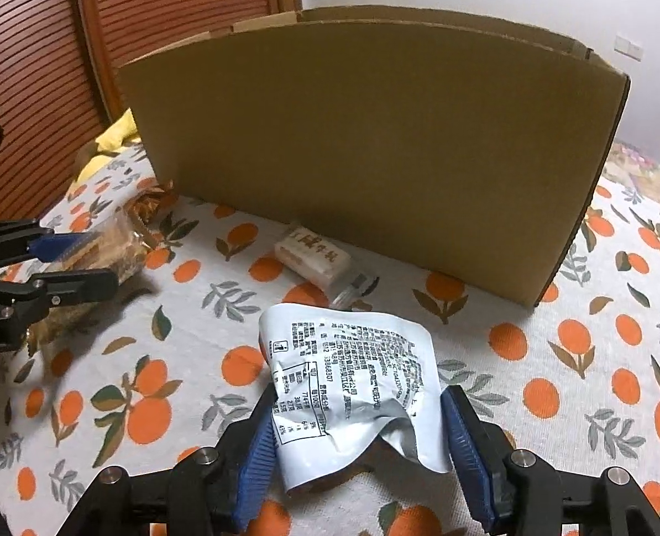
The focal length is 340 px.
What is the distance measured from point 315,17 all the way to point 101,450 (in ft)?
1.395

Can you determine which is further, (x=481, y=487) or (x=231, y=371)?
(x=231, y=371)

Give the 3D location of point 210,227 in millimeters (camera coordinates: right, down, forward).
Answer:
(-82, -29, 223)

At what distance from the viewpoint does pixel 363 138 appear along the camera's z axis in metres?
0.138

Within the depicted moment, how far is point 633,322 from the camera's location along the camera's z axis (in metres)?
0.133

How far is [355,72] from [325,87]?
0.64 inches

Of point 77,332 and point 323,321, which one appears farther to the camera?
point 77,332

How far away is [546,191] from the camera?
10.7 cm

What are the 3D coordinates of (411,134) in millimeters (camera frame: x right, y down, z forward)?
(31, -54, 125)

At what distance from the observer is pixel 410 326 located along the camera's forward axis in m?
0.121

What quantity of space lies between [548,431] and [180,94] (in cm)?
25.9

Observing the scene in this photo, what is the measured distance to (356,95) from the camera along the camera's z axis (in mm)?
125

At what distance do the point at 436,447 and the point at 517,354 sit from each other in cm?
6.9

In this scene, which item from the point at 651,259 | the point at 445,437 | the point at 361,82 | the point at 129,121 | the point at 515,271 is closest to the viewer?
the point at 445,437

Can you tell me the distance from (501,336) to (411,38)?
0.132 m

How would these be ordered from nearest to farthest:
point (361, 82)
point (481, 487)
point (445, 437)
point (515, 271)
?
1. point (481, 487)
2. point (445, 437)
3. point (361, 82)
4. point (515, 271)

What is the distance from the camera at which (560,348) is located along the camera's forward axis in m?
0.132

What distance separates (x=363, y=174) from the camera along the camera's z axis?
15.3 centimetres

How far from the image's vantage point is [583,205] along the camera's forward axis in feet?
0.330

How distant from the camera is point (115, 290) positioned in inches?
6.19

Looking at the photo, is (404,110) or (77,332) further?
(77,332)

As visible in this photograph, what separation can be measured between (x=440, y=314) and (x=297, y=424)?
93 millimetres

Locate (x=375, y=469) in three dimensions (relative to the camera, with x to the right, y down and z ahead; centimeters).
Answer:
(1.6, 7.4, 10.8)
